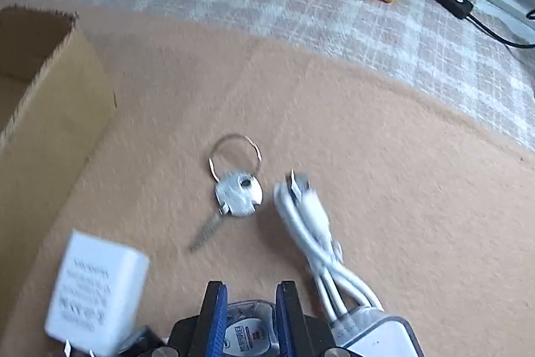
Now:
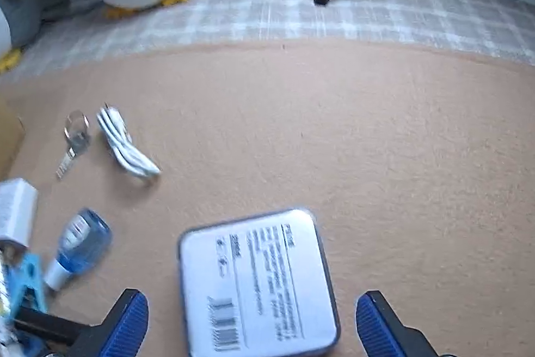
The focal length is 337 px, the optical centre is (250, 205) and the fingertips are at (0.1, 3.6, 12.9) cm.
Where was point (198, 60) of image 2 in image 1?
[428, 124]
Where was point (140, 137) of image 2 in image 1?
[351, 231]
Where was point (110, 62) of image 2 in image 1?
[284, 51]
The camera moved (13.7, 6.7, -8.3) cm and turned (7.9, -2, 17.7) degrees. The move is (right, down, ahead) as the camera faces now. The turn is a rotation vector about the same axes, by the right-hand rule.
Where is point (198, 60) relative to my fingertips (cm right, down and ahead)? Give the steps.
Match in image 1: (428, 124)
Lens distortion: too large to triangulate
Depth ≈ 25.7 cm
Right of the camera ≈ -4.3 cm
Down from the camera ≈ -11.9 cm
From the fingertips = (right, down, depth) - fingertips = (-4.3, -11.9, 25.7) - (0.1, 3.6, 12.9) = (-4.4, -15.5, 12.8) cm
Would the fingertips close on that exact spot? no
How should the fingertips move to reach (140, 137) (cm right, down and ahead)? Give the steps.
Match in image 1: (351, 231)
Lens distortion: small
Without the rotation = (351, 231) rotated by (-7.9, 2, -17.7) degrees = (376, 243)
Shift in x = 376 - 140 = 236 px
Pixels from centre = 376 - 250 = 126 px
Depth = (focal length × move right - pixels from centre × move ahead) / shift = (337 × 13.7 - 126 × (-8.3)) / 236 = (4616.9 - (-1045.8)) / 236 = 5662.7 / 236 = 24.0 cm
Right of the camera ≈ -8.3 cm
Down from the camera ≈ -5.1 cm
From the fingertips = (right, down, depth) - fingertips = (-8.3, -5.1, 24.0) - (0.1, 3.6, 12.9) = (-8.4, -8.7, 11.1) cm
Would the fingertips close on that exact spot? no
